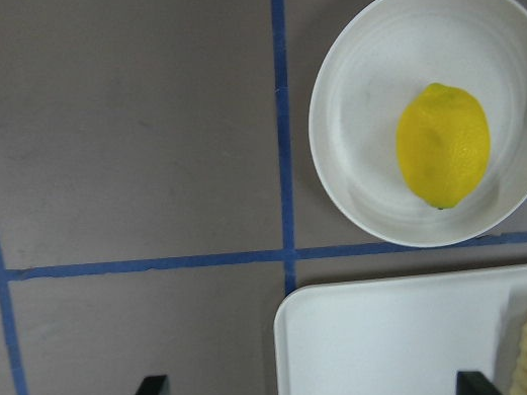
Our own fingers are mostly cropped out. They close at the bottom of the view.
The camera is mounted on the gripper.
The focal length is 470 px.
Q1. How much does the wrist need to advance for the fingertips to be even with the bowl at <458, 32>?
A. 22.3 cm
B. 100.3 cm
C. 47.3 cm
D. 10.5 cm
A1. A

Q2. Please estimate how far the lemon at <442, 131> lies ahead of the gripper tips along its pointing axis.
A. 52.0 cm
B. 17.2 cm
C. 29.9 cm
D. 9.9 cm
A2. B

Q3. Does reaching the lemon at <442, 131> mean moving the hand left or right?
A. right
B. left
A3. A

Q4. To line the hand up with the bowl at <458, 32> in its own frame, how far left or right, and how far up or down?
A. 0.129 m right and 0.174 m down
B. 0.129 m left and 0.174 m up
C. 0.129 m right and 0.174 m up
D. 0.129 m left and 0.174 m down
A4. C

